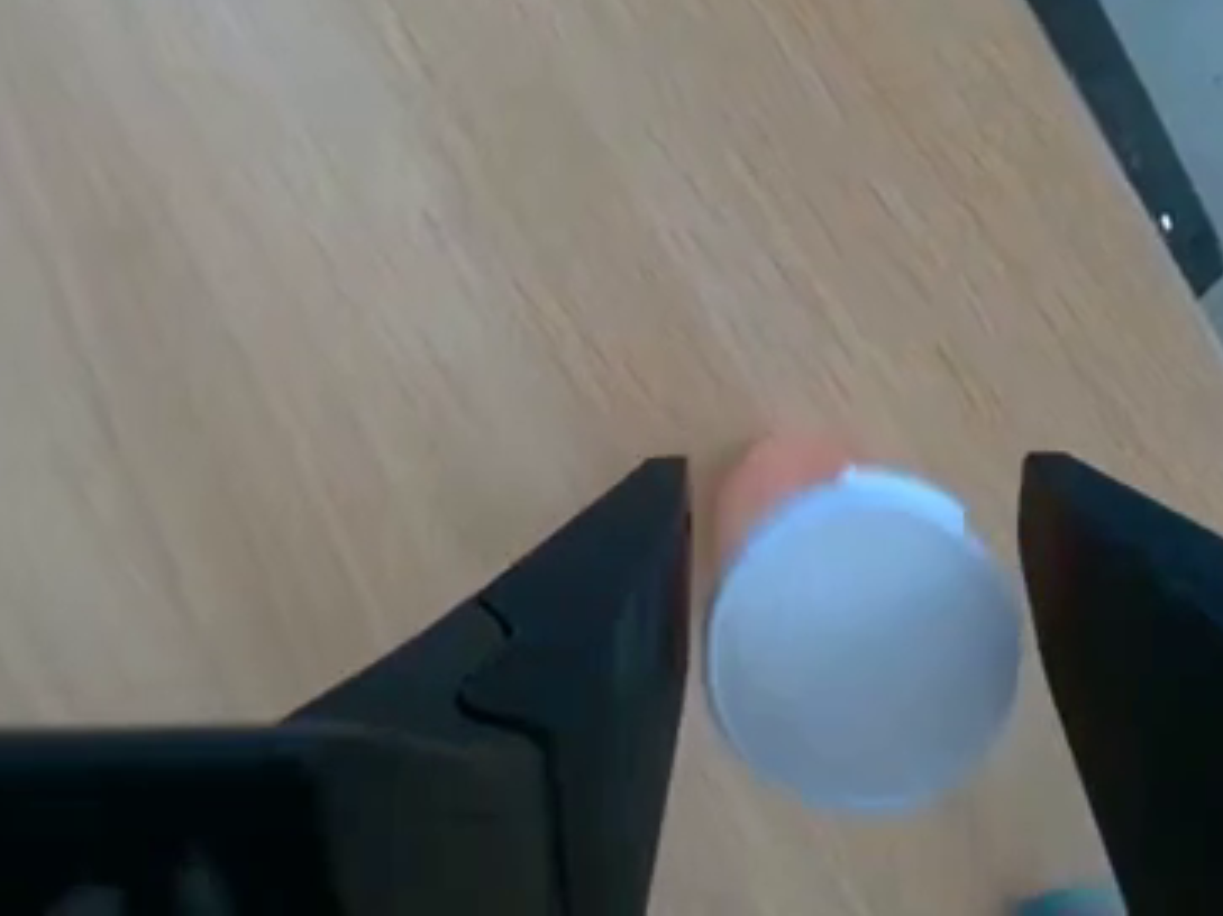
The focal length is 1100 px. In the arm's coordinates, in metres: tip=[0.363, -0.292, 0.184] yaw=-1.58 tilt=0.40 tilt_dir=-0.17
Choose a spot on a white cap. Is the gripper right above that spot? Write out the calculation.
White cap: at (864, 611)
Spot straight below the gripper: (875, 497)
Offset right in the picture: about -0.004 m
Offset up in the picture: about -0.006 m
Picture right, in the arm's axes = (cos(yaw), sin(yaw)) = (cos(-1.58), sin(-1.58)) = (-0.009, -1.000)
Picture up, in the arm's axes = (-sin(yaw), cos(yaw)) = (1.000, -0.009)
Move = offset right * picture right + offset up * picture up = -0.004 * (-0.009, -1.000) + (-0.006) * (1.000, -0.009) = (-0.006, 0.004) m
Goal = tip + move = (0.363, -0.292) + (-0.006, 0.004) = (0.357, -0.288) m
Length of the move = sqrt((-0.006)^2 + 0.004^2) = 0.007 m
Lined up (within 0.02 m)? 0.007 < 0.02, so yes
